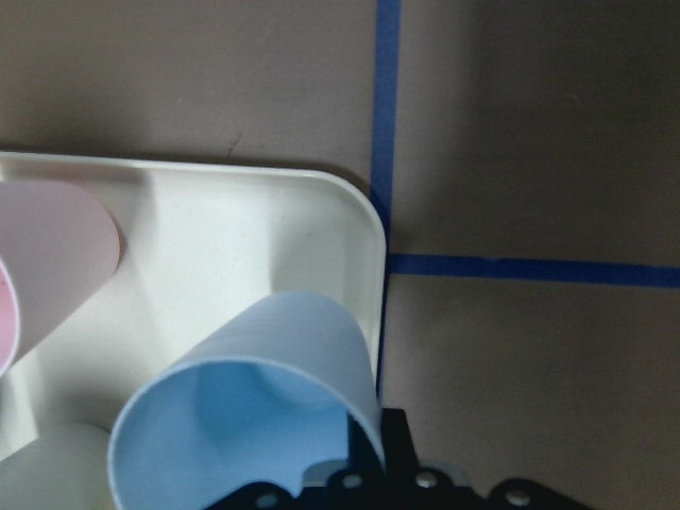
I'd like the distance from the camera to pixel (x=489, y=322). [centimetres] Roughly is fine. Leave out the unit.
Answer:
24
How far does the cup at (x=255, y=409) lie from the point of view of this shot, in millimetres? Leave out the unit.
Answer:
198
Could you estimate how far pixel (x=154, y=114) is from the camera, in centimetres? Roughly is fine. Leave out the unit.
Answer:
23
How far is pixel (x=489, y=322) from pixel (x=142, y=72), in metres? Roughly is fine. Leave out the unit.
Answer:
0.20
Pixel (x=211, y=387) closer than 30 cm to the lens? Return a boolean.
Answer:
true
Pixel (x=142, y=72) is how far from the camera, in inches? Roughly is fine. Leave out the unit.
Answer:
9
